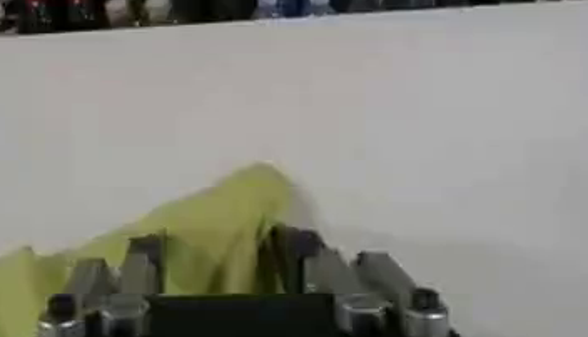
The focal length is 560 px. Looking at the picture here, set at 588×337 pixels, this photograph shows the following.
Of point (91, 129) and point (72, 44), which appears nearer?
point (91, 129)

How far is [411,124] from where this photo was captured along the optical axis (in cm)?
29.3

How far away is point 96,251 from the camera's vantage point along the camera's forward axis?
0.228 m

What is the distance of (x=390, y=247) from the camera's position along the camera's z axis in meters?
0.233

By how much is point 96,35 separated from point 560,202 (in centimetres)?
29.4

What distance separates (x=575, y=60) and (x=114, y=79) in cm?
26.8

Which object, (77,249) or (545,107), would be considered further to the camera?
(545,107)

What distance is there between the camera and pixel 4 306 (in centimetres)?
20.7

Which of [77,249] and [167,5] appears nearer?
[77,249]

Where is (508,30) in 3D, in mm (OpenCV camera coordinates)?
(131, -86, 359)

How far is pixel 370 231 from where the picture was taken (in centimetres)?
24.0

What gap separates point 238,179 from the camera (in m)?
0.259

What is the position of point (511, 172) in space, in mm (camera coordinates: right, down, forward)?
(97, 1, 266)

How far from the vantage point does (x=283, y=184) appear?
0.845 ft

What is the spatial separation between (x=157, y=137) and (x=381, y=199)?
118 millimetres

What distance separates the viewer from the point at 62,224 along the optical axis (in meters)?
0.241

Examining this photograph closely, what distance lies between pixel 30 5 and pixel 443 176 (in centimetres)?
84.6
